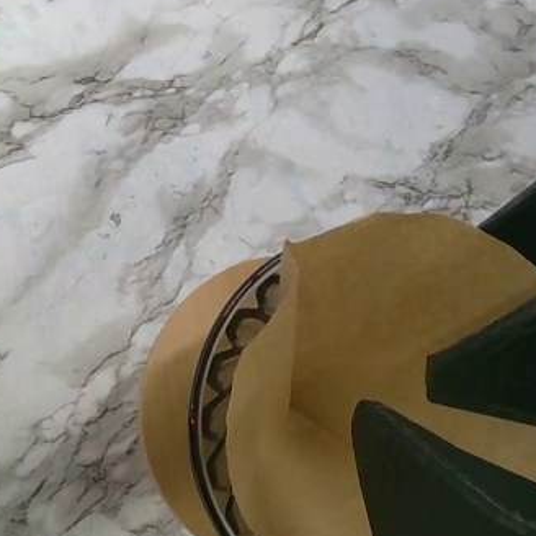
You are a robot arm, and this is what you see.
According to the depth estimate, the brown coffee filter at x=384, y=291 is 171 mm from the camera.
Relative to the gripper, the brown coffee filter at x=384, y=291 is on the right.
